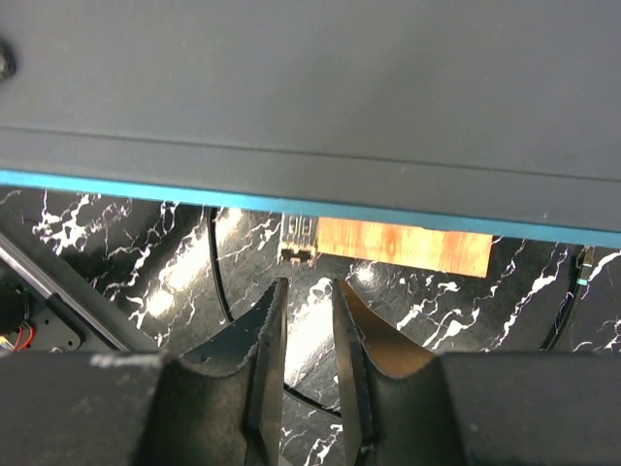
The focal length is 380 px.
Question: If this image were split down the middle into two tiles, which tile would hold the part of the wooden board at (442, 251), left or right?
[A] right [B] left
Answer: A

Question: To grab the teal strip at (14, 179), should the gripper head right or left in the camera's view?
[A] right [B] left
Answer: B

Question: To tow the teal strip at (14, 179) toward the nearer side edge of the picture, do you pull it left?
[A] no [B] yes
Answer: B

